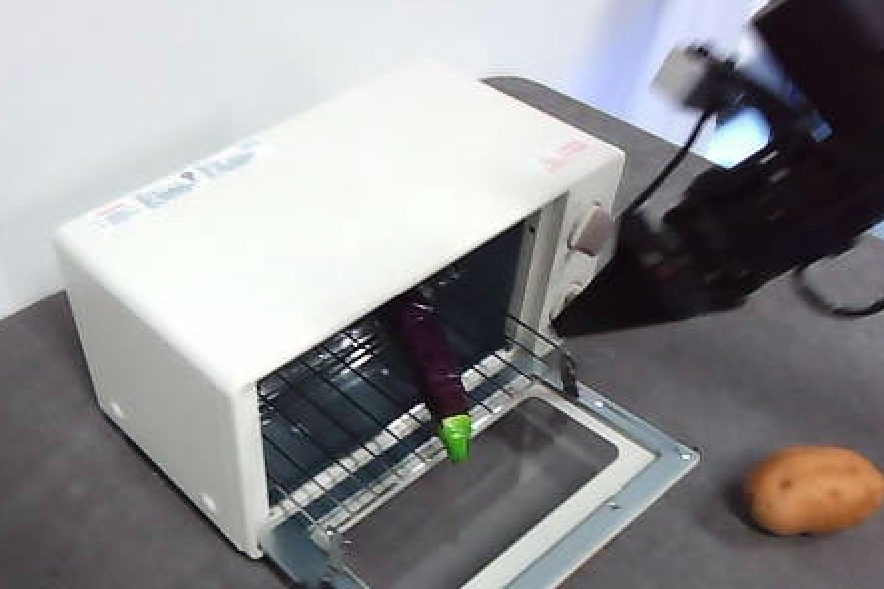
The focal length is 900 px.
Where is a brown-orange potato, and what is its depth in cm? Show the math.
Position in the image: (815, 492)
Edges: (815, 446), (815, 534)
Span in pixels = 534 - 446 = 88 px
Actual span: about 6.3 cm
Depth = focal length * actual span / span in pixels = 900 * 6.3 / 88 = 64.4 cm
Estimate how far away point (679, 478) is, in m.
0.658
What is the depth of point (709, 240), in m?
0.502
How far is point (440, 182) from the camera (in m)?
0.631
